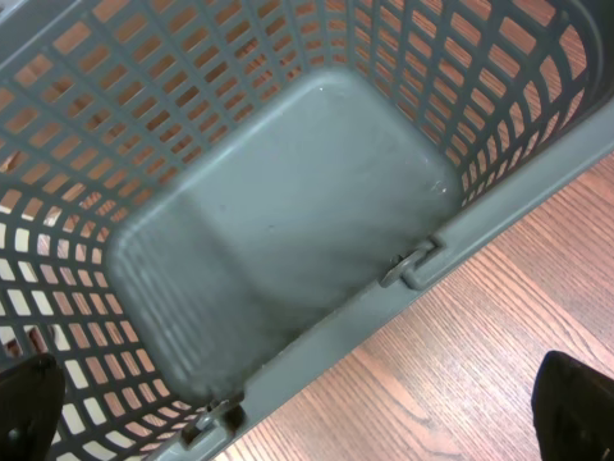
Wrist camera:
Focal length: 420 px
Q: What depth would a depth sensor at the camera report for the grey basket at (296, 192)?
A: approximately 0.449 meters
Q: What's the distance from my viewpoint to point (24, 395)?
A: approximately 0.068 meters
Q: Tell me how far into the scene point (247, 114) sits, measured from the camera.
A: approximately 0.457 meters
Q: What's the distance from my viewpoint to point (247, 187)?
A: approximately 0.458 meters
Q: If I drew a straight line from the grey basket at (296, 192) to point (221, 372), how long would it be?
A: approximately 0.202 meters
